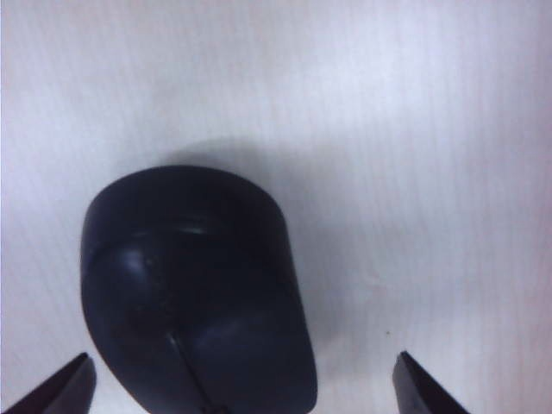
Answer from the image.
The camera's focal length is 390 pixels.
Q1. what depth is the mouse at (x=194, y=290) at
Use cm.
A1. Depth: 9.8 centimetres.

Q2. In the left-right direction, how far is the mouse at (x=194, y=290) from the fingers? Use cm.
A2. Estimate: 1.3 centimetres left.

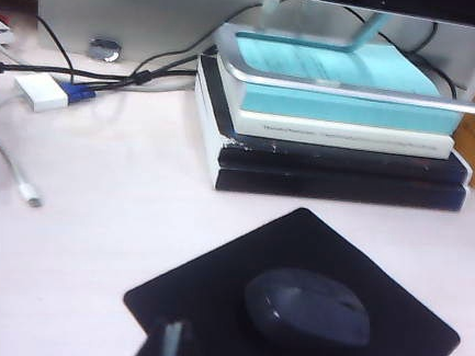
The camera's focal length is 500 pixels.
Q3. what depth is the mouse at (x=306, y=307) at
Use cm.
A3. Depth: 36.0 centimetres.

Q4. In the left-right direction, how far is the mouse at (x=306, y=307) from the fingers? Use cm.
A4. Estimate: 6.9 centimetres right.

